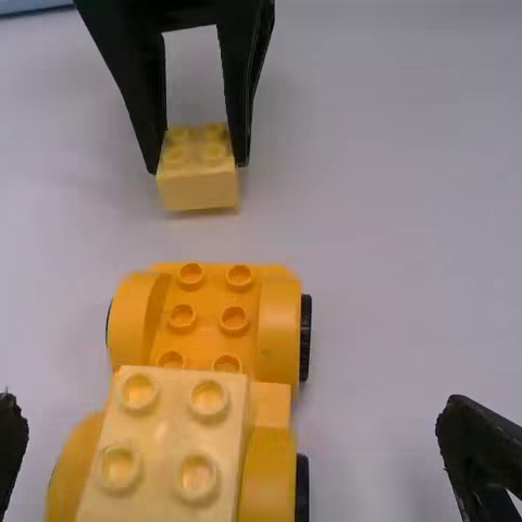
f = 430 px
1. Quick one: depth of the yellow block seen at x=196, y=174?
17.0 cm.
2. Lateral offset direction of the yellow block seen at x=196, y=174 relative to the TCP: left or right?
Left.
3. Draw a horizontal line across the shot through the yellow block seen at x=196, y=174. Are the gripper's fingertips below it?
Yes.
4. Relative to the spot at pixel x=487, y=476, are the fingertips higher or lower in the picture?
Higher.
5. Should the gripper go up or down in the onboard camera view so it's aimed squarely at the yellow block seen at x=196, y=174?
Up.
